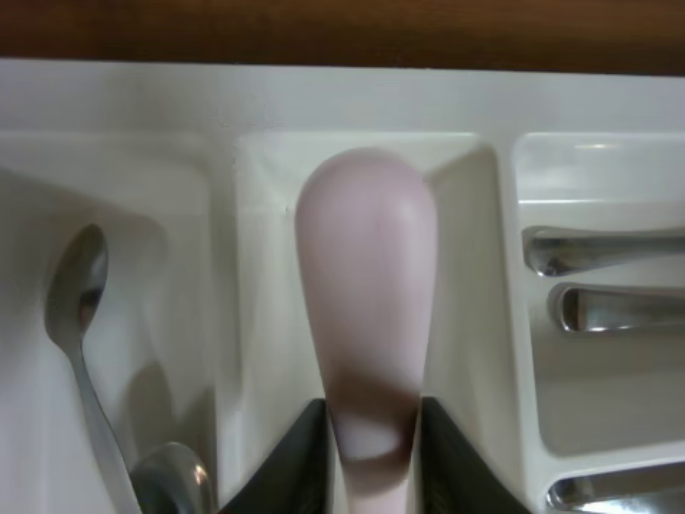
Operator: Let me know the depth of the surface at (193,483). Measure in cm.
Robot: About 14.8 cm from the camera.
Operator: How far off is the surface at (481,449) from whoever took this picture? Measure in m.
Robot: Its depth is about 0.138 m.
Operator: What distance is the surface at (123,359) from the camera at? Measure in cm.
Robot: About 16.7 cm from the camera.
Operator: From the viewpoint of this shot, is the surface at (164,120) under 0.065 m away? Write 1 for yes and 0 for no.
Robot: 0
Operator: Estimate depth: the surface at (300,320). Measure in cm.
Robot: The surface at (300,320) sits about 17.6 cm away.
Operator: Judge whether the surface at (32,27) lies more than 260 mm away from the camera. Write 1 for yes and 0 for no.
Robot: 0
